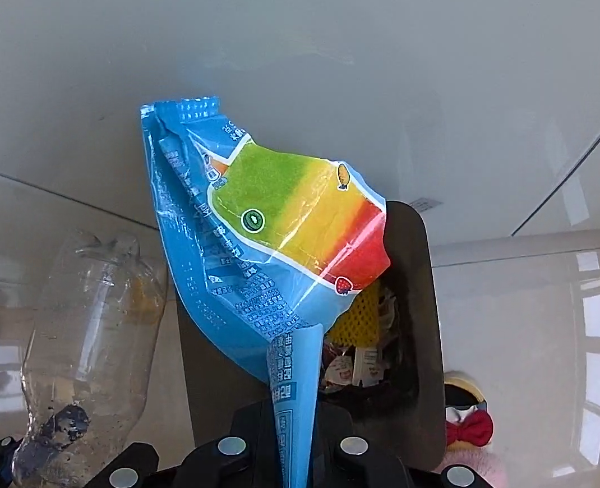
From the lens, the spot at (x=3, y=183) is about 16 cm away.
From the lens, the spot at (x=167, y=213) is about 12 cm away.
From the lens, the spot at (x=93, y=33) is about 9 cm away.
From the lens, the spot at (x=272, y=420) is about 8 cm away.
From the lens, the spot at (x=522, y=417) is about 42 cm away.
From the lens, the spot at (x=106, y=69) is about 11 cm away.
